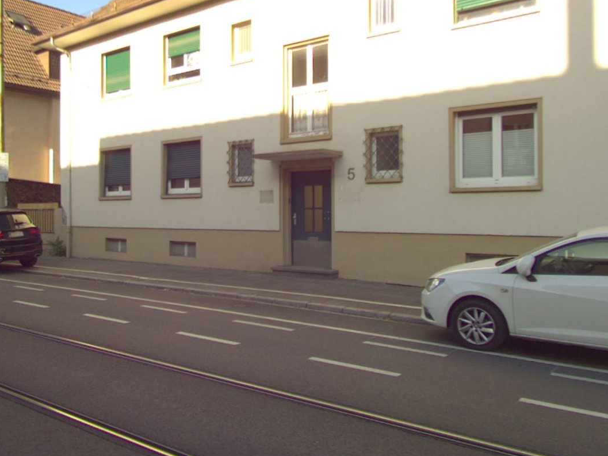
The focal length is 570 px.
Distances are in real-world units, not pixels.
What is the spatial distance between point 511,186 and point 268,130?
5.19 m

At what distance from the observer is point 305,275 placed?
12343 millimetres

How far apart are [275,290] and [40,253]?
282 inches

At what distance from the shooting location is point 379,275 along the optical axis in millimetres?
11762

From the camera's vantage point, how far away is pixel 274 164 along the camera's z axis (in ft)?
42.6

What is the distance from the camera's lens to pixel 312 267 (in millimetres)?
12897

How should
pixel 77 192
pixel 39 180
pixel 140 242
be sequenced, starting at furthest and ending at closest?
pixel 39 180 → pixel 77 192 → pixel 140 242

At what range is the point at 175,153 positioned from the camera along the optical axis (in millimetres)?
14869

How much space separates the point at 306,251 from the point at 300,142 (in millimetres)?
2327

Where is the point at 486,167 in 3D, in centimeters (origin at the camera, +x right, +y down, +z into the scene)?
(322, -107, 1095)

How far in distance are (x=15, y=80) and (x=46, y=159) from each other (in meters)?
3.66

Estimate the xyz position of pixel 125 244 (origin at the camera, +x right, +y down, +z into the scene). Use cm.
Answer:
(-513, 48, 1604)

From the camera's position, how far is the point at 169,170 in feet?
49.0

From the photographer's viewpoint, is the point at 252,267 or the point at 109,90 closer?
the point at 252,267

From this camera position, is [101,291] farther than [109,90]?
No

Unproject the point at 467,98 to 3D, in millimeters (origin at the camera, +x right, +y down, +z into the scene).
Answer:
(2860, -2267, 10757)

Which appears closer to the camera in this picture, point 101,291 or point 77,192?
point 101,291

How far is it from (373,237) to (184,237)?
5207mm

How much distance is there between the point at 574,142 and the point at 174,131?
29.7 ft

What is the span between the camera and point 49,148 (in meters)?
24.9

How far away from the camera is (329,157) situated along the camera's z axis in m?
12.0

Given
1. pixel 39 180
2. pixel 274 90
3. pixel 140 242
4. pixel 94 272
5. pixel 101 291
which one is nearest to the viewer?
pixel 101 291

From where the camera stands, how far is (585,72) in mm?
9853
